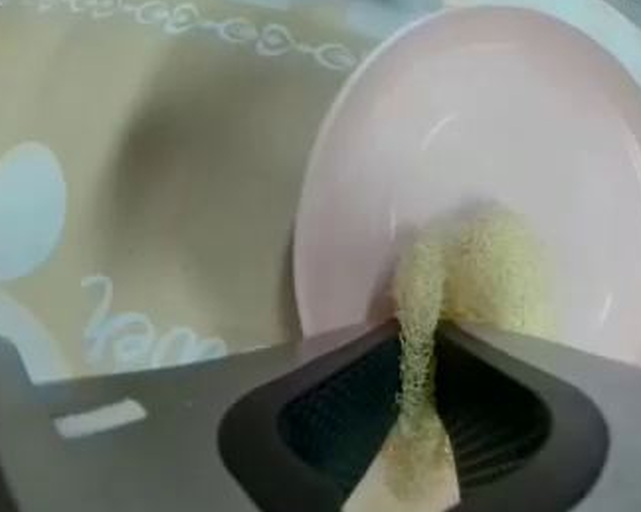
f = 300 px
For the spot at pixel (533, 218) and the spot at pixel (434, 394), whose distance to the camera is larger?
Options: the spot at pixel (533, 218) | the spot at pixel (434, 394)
the spot at pixel (533, 218)

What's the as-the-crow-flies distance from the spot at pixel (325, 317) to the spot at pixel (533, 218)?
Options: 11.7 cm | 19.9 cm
11.7 cm

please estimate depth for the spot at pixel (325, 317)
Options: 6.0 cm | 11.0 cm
11.0 cm

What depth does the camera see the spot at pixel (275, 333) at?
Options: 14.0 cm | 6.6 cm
14.0 cm

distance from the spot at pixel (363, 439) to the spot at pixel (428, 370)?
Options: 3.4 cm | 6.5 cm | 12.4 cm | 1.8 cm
3.4 cm

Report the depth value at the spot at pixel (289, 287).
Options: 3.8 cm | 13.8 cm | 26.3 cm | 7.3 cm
13.8 cm

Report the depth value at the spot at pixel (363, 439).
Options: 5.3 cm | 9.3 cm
9.3 cm

